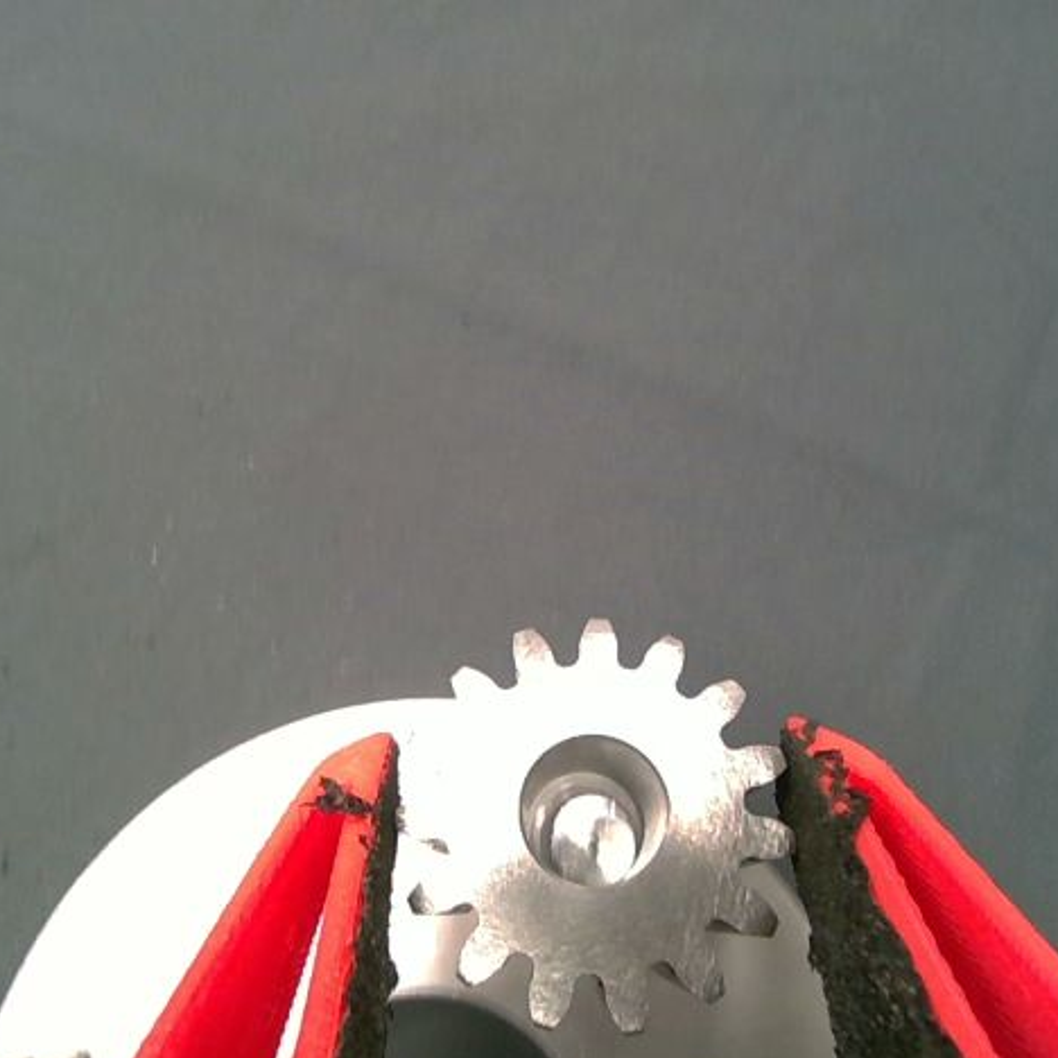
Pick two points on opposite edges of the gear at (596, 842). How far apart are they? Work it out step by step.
Real size ≈ 3.4 cm
Opposite edges: (561, 1017), (631, 669)
Size in the image = √((631 − 561)² + (1017 − 669)²) = 355 px
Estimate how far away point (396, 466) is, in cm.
16.4
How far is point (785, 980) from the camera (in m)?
0.134
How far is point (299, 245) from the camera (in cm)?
17.6
